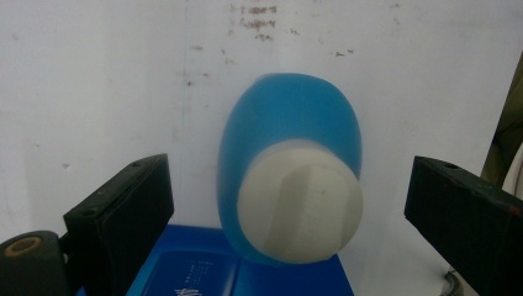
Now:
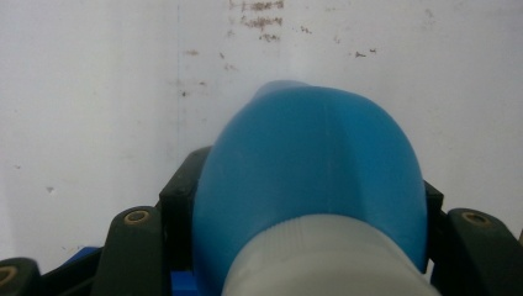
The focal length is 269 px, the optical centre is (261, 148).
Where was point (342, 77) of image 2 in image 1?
[324, 72]
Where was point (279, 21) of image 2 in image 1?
[272, 23]
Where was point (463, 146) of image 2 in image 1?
[423, 133]
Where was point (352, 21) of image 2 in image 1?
[333, 26]
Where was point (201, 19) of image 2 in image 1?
[206, 19]
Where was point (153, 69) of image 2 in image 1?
[163, 61]
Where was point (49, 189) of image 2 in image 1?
[65, 165]
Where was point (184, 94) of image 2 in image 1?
[189, 83]
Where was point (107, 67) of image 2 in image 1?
[122, 58]
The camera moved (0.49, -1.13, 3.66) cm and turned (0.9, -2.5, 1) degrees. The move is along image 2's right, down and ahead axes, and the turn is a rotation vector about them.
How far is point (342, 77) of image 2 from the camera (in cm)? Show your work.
In image 1: (324, 72)
Lens distortion: small
Without the rotation = (324, 72) rotated by (-0.9, 2.5, -1) degrees = (335, 75)
Shift in x = 335 - 342 = -7 px, too small to triangulate
Estimated depth: about 20.4 cm
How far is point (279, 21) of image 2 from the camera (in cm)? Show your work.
In image 1: (272, 23)
Lens distortion: small
Without the rotation = (272, 23) rotated by (-0.9, 2.5, -1) degrees = (282, 28)
Shift in y = 28 - 21 = 7 px, too small to triangulate
Estimated depth: about 19.6 cm
